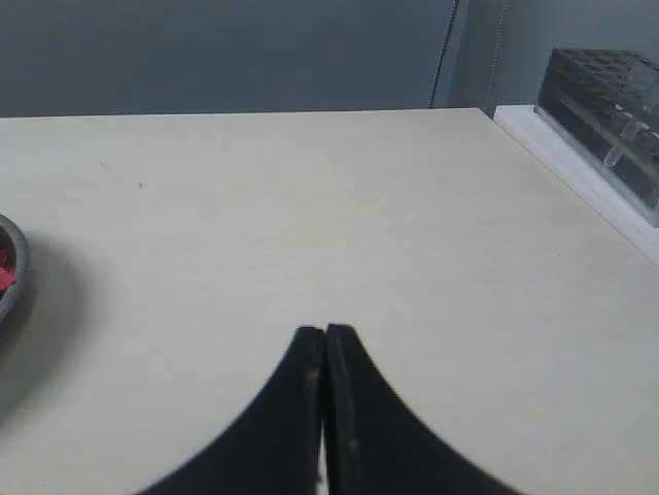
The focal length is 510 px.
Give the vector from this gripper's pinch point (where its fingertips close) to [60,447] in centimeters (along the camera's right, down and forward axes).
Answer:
(-14.4, 8.7, 15.7)

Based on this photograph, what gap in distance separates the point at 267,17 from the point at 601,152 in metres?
0.499

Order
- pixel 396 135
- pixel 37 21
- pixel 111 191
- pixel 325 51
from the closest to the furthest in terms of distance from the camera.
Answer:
1. pixel 111 191
2. pixel 396 135
3. pixel 37 21
4. pixel 325 51

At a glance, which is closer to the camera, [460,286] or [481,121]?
[460,286]

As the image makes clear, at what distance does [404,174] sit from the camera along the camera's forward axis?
21.28 inches

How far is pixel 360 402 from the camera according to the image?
3.24 inches

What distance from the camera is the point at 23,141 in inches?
21.38

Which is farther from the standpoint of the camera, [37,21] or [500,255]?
[37,21]

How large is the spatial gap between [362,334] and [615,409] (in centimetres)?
16.3

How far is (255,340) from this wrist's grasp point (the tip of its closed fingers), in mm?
234

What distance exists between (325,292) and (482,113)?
1.360 feet

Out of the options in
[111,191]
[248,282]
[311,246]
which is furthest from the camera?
[111,191]

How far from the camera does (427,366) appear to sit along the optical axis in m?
0.336

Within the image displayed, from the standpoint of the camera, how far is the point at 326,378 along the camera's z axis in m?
0.094

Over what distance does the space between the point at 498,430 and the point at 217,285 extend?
216 mm

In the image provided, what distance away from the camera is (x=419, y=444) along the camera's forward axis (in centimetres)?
7.1

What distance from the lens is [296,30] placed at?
786 millimetres

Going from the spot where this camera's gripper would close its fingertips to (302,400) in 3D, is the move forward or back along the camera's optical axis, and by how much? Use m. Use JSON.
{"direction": "back", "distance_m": 0.037}

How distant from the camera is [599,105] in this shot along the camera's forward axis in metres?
0.532

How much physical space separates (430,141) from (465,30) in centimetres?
37.6

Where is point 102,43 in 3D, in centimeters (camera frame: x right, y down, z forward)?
(-31.6, -25.6, 71.8)

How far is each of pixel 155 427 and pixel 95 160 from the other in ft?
1.075

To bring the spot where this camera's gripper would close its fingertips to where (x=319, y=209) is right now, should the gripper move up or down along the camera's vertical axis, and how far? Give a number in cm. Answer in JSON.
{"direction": "up", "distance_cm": 4.7}

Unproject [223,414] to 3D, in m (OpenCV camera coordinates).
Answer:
(-0.061, 0.110, 0.299)

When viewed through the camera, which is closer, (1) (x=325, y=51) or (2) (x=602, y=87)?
(2) (x=602, y=87)

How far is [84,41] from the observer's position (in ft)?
2.331

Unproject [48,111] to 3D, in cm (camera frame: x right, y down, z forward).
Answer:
(-40.9, -16.8, 75.1)
